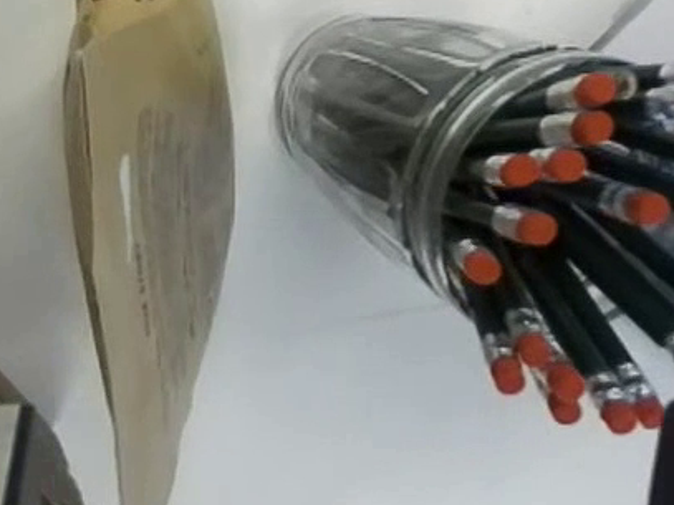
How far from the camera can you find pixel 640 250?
332mm

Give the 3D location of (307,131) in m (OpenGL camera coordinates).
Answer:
(-0.011, 0.041, -0.393)

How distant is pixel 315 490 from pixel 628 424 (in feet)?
0.748

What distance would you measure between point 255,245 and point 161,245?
0.532 ft

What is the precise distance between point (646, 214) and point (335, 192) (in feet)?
0.446

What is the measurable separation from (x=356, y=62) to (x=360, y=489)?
0.694ft

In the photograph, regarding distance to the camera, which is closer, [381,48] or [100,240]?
[100,240]

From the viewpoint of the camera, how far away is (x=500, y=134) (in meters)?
0.289

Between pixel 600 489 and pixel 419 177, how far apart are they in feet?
0.954

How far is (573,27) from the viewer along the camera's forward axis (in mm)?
468

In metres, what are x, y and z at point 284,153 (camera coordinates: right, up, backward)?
(-0.021, 0.038, -0.439)

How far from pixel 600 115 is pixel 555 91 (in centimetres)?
1.9

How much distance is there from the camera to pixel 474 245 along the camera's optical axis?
0.901 feet

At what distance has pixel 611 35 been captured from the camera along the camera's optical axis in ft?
1.548

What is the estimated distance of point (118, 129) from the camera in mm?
238

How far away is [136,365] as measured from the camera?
257 millimetres

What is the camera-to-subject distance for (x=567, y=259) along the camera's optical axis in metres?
0.317

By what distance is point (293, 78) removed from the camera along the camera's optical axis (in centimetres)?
41.1

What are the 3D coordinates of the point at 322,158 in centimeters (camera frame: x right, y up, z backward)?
(-0.6, 3.1, -38.0)
